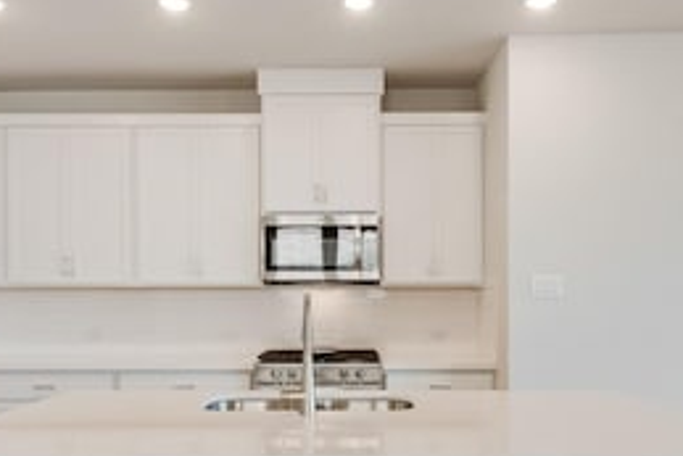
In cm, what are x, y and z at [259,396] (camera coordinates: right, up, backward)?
(-29, -60, -278)

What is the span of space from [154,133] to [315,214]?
3.67ft

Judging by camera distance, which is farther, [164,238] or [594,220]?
[164,238]

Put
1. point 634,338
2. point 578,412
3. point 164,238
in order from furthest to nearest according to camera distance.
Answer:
point 164,238 > point 634,338 > point 578,412

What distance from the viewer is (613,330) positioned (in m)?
4.10

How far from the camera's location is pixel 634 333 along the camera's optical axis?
410cm

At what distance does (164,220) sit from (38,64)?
1.15 metres

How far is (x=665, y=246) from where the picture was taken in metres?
4.13

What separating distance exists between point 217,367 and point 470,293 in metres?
1.68

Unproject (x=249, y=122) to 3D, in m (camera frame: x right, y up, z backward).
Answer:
(-0.56, 0.62, -4.95)

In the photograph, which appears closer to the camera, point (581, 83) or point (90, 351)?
point (581, 83)

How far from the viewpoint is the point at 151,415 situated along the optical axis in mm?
2352

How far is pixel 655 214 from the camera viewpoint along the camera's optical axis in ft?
13.6

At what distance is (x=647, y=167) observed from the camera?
4.17m

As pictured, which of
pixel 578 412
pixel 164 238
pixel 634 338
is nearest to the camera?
pixel 578 412

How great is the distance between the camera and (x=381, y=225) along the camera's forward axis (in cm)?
480

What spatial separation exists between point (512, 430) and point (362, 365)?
2.44 m

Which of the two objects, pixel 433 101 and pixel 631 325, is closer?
pixel 631 325

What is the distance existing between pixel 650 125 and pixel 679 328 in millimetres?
1057

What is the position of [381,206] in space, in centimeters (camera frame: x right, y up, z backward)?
(24, 11, -482)

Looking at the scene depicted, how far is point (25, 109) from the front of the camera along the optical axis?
542 cm

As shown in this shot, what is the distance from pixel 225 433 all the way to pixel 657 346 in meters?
2.82

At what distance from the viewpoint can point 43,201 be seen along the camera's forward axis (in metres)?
4.95
